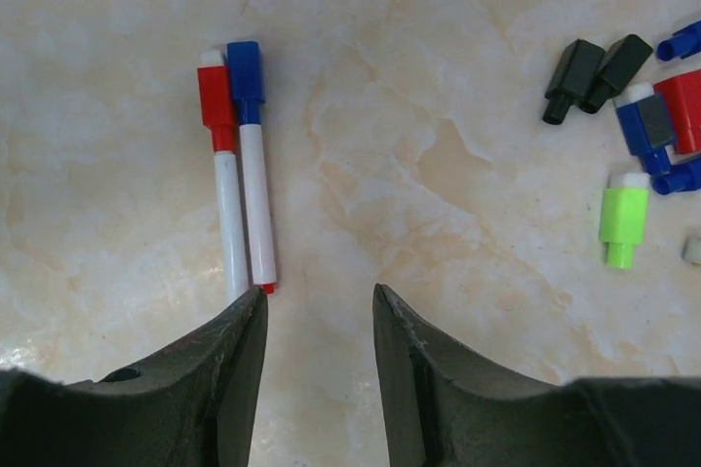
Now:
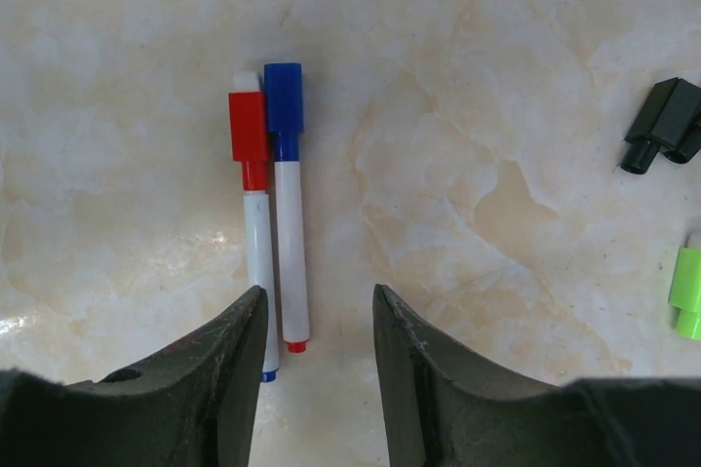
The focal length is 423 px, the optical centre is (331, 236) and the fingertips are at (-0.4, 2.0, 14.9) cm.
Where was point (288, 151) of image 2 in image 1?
[250, 116]
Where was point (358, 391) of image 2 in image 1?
[324, 332]
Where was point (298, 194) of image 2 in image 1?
[261, 154]
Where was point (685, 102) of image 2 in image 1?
[589, 59]
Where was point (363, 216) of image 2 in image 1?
[319, 173]
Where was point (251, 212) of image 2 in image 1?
[220, 170]
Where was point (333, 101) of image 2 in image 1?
[289, 75]
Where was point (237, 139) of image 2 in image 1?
[206, 107]
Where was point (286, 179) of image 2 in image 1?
[249, 141]
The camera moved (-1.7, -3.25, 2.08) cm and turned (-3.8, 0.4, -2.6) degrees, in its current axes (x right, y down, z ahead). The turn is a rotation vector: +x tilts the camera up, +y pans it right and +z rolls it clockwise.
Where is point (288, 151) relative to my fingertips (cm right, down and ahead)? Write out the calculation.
Match in image 1: (250, 116)
Lens distortion: small
Without the rotation = (250, 116) rotated by (3.8, -0.4, 2.6) degrees = (251, 81)
Parallax in y = 81 - 151 = -70 px
Pixels from centre = 81 - 236 = -155 px
Depth = (focal length · move down - pixels from centre · move ahead) / parallax = (423 · (-3.25) - (-155) · 2.08) / (-70) = (-1374.75 - (-322.4)) / (-70) = -1052.35 / (-70) = 15.0 cm
Right of the camera = (x - centre x) · depth / focal length = (288 - 331) · 15.0 / 423 = -1.5 cm
Down from the camera = (y - centre y) · depth / focal length = (151 - 236) · 15.0 / 423 = -3.0 cm
From the fingertips = (right, down, depth) - fingertips = (-1.5, -3.0, 15.0) - (-0.4, 2.0, 14.9) = (-1.1, -5.0, 0.1) cm
If I closed now, would that point be between the fingertips? no
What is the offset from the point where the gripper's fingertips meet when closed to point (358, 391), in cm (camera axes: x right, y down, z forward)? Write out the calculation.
Match in image 1: (324, 332)
Lens distortion: small
Without the rotation = (324, 332) rotated by (3.8, -0.4, 2.6) degrees = (317, 302)
Parallax in y = 302 - 391 = -89 px
Pixels from centre = 302 - 236 = 66 px
Depth = (focal length · move down - pixels from centre · move ahead) / parallax = (423 · (-3.25) - 66 · 2.08) / (-89) = (-1374.75 - 137.28) / (-89) = -1512.03 / (-89) = 17.0 cm
Right of the camera = (x - centre x) · depth / focal length = (358 - 331) · 17.0 / 423 = 1.1 cm
Down from the camera = (y - centre y) · depth / focal length = (391 - 236) · 17.0 / 423 = 6.2 cm
From the fingertips = (right, down, depth) - fingertips = (1.1, 6.2, 17.0) - (-0.4, 2.0, 14.9) = (1.5, 4.2, 2.1) cm
If I closed now, would that point be between the fingertips? no
